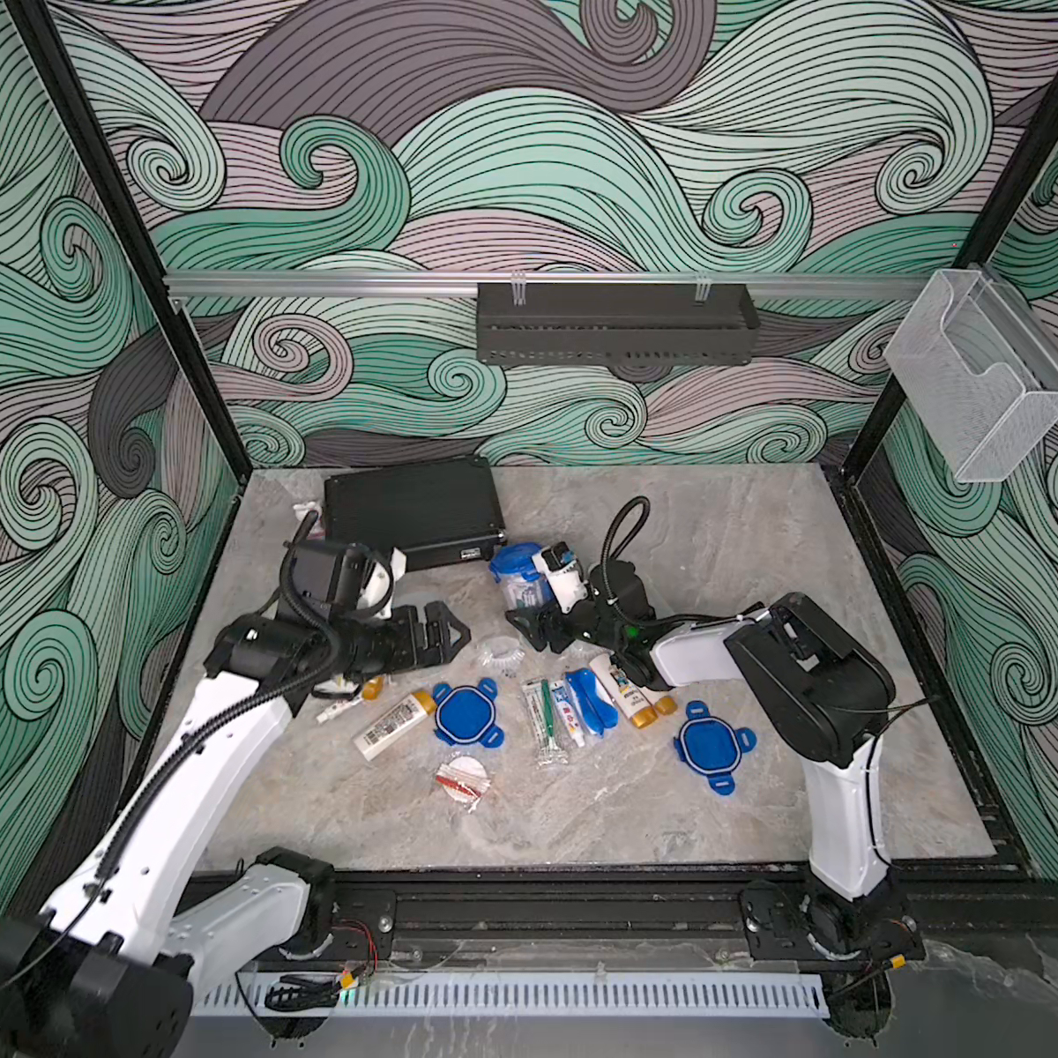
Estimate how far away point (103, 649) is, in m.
0.87
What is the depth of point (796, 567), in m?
1.09
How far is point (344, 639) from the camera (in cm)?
60.6
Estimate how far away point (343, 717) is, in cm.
91.2
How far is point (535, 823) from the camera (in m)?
0.83
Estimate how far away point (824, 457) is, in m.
1.27
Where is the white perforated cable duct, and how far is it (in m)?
(725, 990), 0.714 m
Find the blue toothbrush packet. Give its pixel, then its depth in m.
(596, 711), 0.921 m
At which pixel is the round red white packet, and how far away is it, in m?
(464, 778), 0.859 m
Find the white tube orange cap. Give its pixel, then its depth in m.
(421, 704), 0.910 m
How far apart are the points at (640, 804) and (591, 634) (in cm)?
23.1
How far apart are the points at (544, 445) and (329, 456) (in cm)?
42.2
